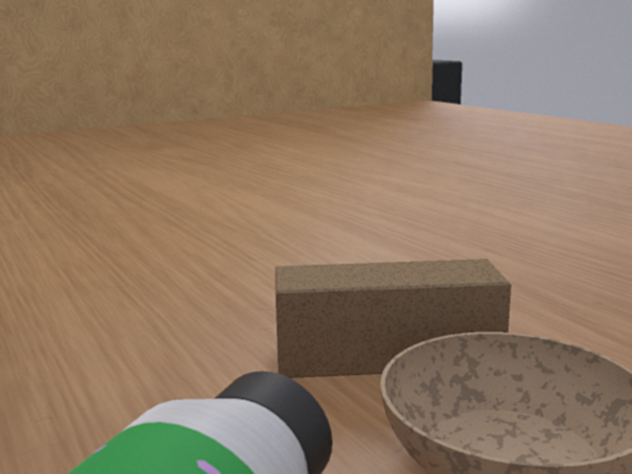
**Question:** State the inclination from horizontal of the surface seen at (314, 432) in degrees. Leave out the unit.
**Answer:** 65

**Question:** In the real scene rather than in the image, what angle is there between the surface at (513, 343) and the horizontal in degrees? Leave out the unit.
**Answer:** 81

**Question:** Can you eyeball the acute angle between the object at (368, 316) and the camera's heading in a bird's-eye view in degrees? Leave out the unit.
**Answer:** 87

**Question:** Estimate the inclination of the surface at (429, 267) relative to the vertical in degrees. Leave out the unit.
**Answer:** 90

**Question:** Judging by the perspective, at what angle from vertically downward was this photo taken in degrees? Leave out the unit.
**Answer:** 73

